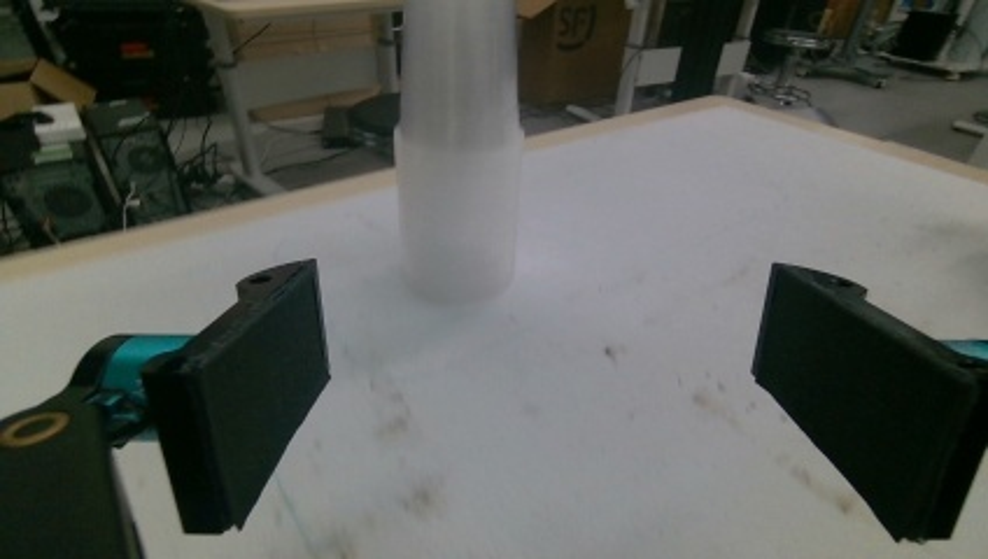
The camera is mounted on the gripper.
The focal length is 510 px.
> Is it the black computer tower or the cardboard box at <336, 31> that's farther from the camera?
the black computer tower
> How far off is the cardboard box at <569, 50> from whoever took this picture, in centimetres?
253 cm
